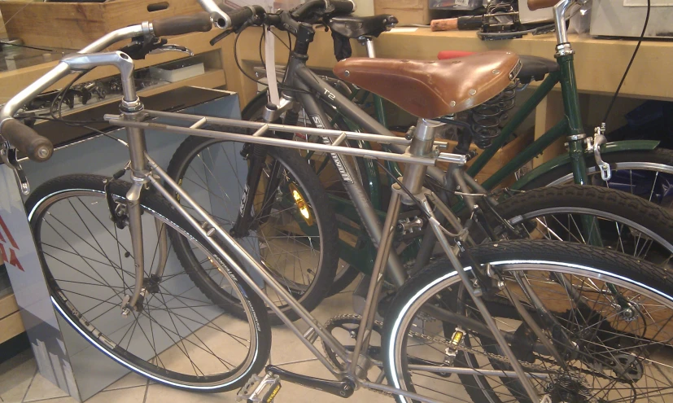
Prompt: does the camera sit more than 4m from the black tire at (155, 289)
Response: No

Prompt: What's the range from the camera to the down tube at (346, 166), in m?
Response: That's 1.81m.

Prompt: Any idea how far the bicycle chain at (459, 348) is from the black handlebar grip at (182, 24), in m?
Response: I'd say 0.83m.

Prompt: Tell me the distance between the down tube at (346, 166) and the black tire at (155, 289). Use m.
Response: Straight line: 0.56m.

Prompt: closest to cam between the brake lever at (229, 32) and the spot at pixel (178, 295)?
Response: That would be the brake lever at (229, 32).

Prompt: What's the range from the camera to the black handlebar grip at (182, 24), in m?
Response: The depth is 1.50m.

